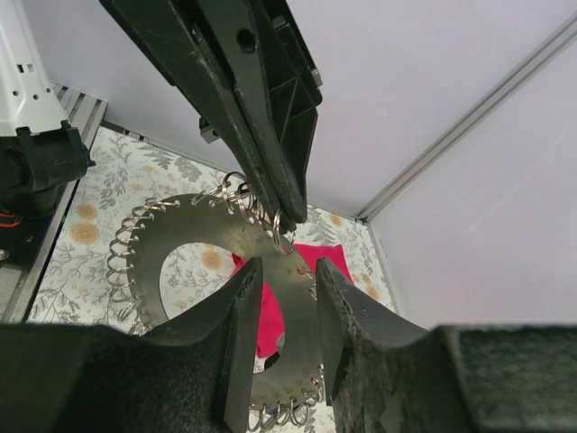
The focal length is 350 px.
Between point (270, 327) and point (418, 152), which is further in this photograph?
point (418, 152)

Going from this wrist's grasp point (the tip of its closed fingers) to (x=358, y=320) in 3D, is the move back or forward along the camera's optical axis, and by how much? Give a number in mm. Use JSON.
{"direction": "back", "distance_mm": 68}

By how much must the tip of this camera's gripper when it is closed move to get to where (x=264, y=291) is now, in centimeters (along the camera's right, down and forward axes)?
(-4.6, 10.3, 45.6)

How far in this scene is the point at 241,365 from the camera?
8.5 cm

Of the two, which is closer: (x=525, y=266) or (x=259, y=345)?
(x=259, y=345)

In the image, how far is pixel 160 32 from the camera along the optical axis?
146 mm

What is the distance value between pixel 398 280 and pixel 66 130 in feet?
2.53

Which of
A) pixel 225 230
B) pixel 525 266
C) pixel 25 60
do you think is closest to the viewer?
pixel 225 230

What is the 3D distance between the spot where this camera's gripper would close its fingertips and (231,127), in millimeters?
66

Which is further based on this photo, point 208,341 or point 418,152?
point 418,152

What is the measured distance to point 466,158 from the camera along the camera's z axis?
0.83m

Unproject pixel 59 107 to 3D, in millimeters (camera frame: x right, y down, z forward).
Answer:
(-273, -133, 411)

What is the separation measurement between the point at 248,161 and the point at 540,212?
0.70m

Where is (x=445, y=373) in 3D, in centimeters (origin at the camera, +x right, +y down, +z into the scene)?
(1.4, 1.4, 3.3)

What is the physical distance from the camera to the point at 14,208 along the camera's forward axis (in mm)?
452

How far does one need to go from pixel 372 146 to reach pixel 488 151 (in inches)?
10.18

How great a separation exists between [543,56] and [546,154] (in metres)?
0.22

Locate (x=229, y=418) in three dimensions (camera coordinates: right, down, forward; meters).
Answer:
(-0.013, 0.042, 0.074)

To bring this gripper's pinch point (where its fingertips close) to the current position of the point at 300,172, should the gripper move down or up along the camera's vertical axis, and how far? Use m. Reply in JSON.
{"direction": "up", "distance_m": 0.043}

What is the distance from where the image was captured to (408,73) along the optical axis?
741mm

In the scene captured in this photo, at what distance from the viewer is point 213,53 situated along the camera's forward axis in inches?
6.00

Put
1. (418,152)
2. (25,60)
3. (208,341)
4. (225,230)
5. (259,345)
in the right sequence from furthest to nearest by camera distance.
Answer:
(418,152) → (259,345) → (25,60) → (225,230) → (208,341)

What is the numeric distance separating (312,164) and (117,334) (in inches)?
34.98

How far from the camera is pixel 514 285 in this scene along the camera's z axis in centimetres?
66.6

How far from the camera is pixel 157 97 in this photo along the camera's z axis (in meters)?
0.72

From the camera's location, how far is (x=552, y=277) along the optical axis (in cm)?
61.7

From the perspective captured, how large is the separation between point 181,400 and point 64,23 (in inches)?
29.71
